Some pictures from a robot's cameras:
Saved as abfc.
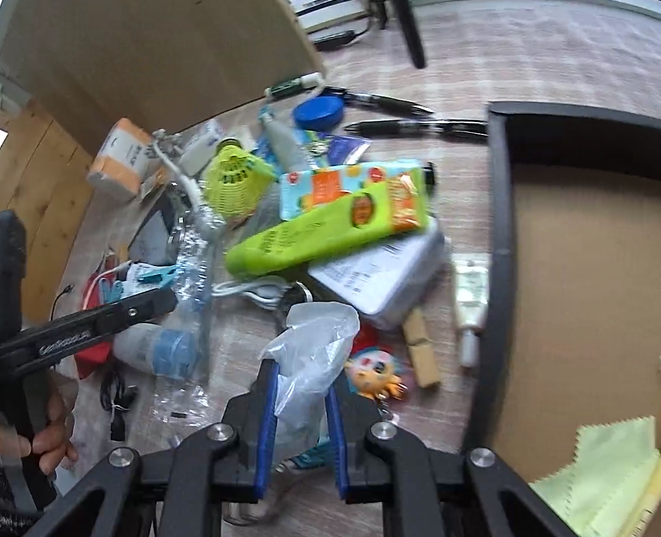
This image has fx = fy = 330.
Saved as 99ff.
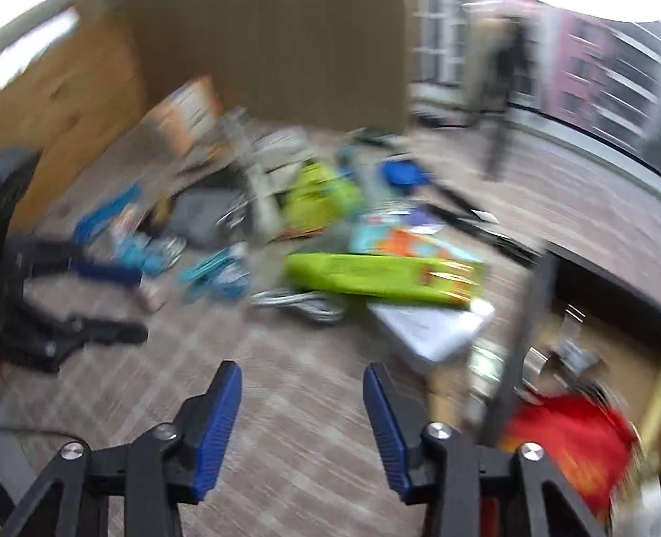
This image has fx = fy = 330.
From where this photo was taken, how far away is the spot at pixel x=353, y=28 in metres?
0.313
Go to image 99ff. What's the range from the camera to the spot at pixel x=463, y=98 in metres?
0.416
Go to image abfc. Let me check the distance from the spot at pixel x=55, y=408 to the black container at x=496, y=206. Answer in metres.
0.295
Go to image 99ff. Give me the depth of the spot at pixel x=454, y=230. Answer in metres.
0.305
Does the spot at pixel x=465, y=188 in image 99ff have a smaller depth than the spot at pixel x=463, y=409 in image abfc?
no
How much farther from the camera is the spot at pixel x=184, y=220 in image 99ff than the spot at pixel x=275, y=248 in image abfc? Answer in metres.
0.108
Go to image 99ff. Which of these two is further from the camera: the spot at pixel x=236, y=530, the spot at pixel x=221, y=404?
spot at pixel x=236, y=530
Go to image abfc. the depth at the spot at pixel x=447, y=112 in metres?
0.238
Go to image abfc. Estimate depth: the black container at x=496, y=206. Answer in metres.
0.148
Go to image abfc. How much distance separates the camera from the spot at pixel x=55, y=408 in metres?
0.147
